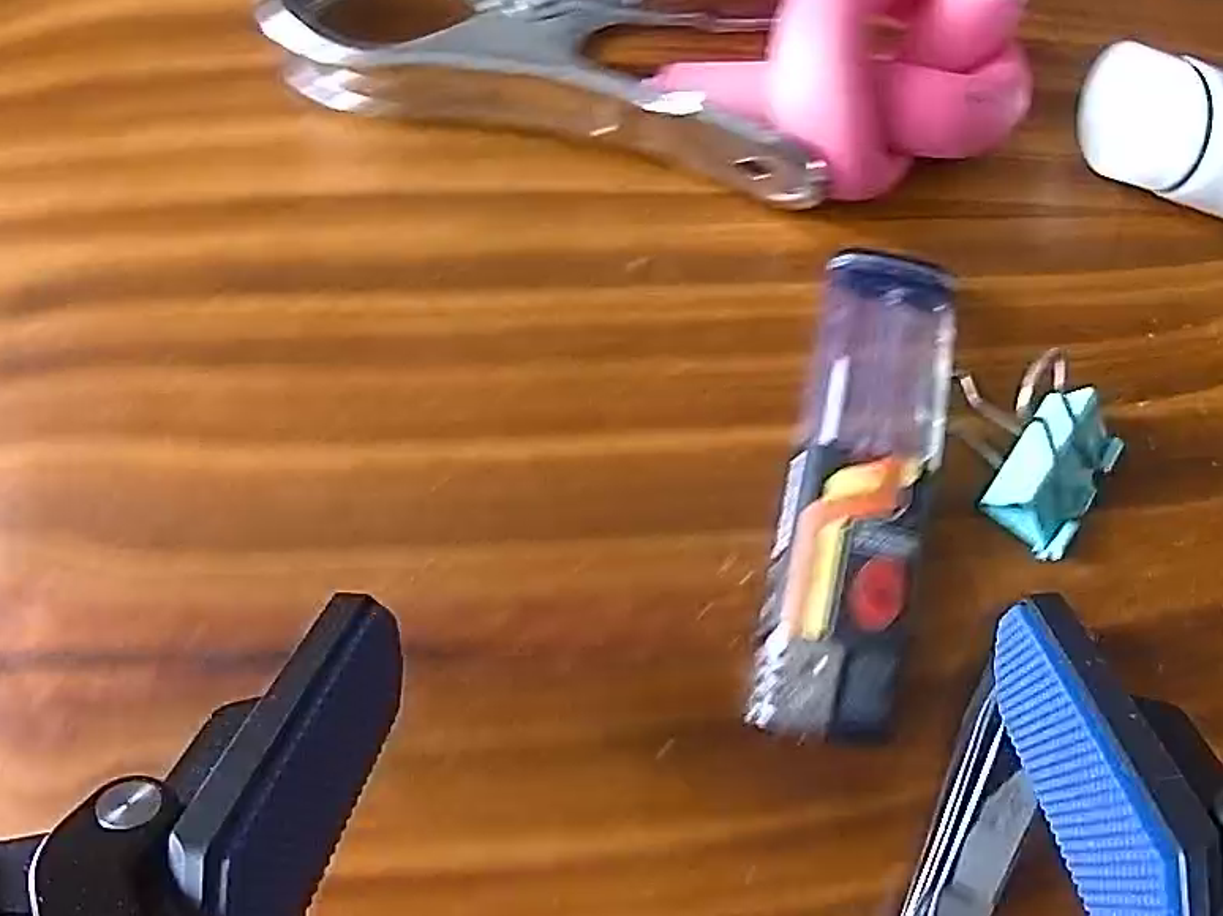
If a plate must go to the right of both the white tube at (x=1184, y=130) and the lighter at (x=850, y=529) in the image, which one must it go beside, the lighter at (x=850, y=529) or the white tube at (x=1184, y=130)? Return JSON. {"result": "the white tube"}
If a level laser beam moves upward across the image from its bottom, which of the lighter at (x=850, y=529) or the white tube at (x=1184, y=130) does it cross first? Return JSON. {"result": "the lighter"}
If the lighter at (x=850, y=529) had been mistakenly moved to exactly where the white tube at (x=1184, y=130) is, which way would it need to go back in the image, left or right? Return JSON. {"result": "left"}
